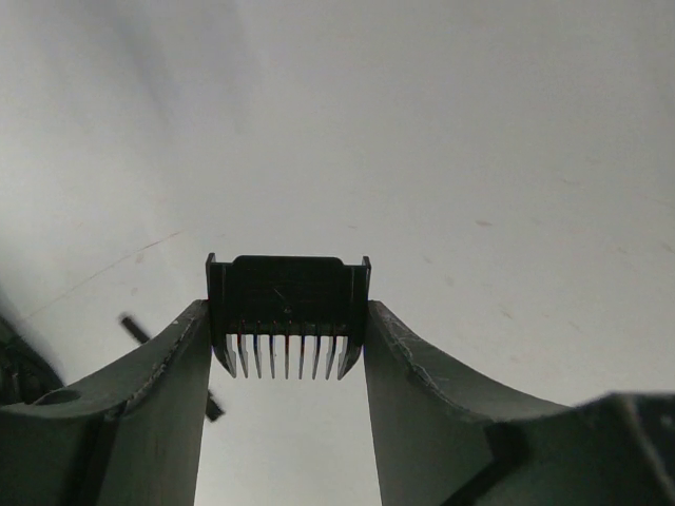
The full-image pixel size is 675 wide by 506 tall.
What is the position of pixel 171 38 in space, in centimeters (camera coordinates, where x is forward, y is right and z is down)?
(22.9, -8.7, -11.2)

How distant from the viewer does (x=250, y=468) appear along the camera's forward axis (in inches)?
10.66

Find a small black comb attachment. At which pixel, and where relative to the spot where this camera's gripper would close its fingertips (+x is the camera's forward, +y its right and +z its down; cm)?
[288,308], offset (-1.1, 0.0, -0.2)

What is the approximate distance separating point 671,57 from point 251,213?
24.3 cm

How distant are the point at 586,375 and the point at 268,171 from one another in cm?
22.5

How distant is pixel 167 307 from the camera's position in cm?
25.0

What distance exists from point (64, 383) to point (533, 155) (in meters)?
0.297

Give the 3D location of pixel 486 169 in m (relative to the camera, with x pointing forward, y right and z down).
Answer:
(0.258, 0.082, -0.046)

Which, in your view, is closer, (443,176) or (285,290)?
(285,290)

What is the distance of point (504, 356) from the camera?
278mm

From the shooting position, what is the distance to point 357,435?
275 mm

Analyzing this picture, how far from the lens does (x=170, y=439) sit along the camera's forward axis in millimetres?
78

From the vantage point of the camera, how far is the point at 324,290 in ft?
0.452

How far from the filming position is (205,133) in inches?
9.37

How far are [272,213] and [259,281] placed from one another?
0.118 meters

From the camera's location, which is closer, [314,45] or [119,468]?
[119,468]

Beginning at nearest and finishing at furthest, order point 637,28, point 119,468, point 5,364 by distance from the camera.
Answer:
point 119,468, point 5,364, point 637,28

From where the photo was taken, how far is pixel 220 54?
233 mm
